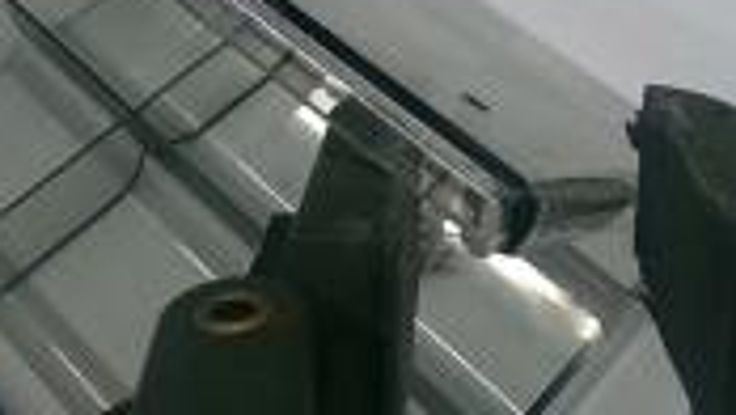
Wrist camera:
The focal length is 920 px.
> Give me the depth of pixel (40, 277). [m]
0.238 m
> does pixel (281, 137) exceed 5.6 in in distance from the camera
yes
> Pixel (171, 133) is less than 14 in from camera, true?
yes
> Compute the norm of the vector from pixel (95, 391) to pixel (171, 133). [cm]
7.0 cm
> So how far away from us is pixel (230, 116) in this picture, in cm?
25.5 cm
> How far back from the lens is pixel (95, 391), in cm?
22.3 cm
